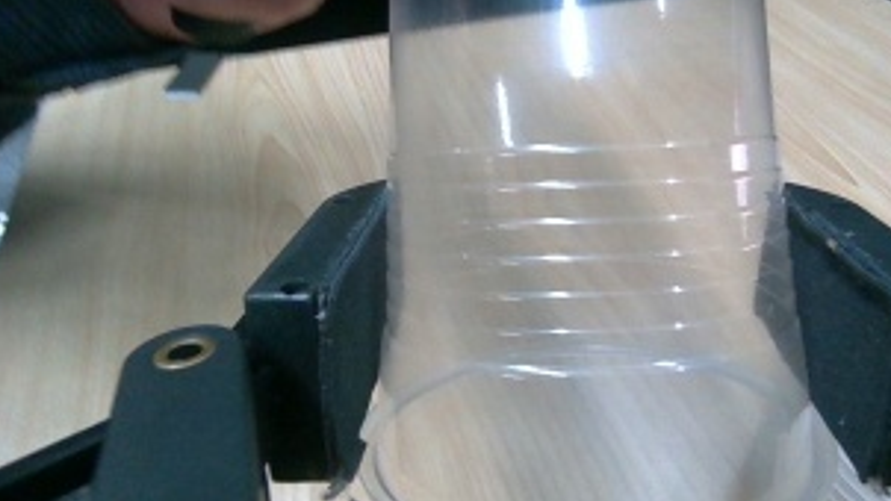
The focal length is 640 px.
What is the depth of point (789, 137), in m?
0.363
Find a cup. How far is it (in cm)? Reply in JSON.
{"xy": [588, 213], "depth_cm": 8.6}
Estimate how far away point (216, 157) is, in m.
0.334
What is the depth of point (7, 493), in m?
0.062
